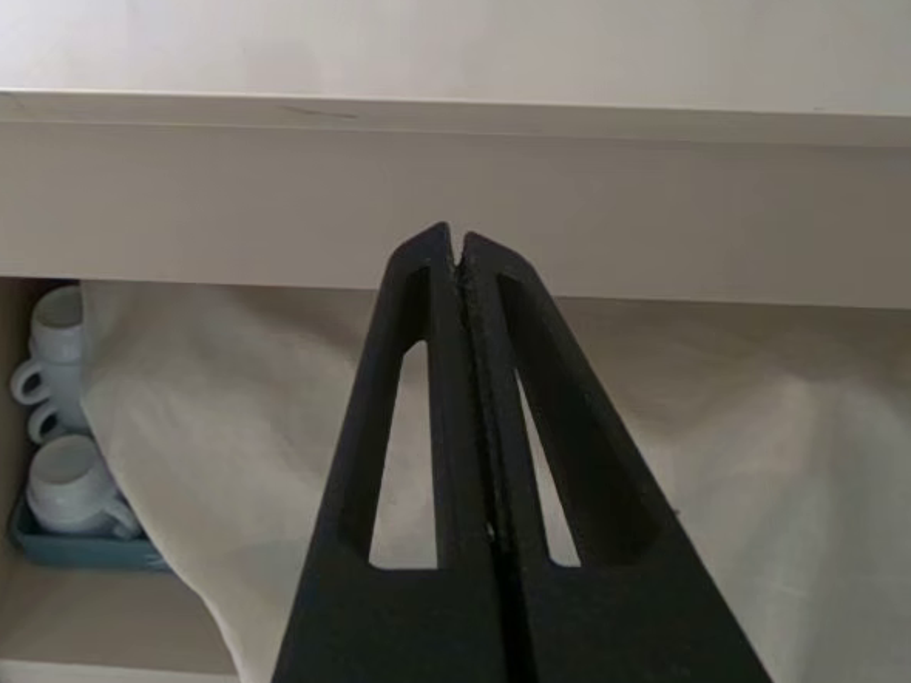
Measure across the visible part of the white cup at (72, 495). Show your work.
Physical size ≈ 8.1 cm
Edges: (44, 443), (94, 534)
Size in the image = sqrt((94 - 44)^2 + (534 - 443)^2) = 104 px
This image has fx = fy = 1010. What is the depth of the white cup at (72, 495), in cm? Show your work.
Distance from the camera = focal length * physical size / size in the image = 1010 * 8.1 / 104 = 78.7 cm
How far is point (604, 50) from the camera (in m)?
0.412
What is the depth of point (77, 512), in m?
0.769
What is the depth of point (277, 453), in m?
0.711
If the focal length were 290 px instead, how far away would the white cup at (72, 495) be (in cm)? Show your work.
Distance from the camera = focal length * physical size / size in the image = 290 * 8.1 / 104 = 22.6 cm
